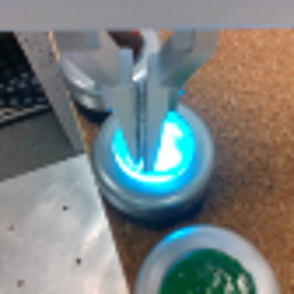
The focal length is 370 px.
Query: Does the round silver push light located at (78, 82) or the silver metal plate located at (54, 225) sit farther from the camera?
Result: the silver metal plate
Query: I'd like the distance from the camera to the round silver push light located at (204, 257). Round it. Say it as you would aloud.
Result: seven inches
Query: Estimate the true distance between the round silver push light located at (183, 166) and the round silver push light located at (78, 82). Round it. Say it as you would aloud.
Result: three inches
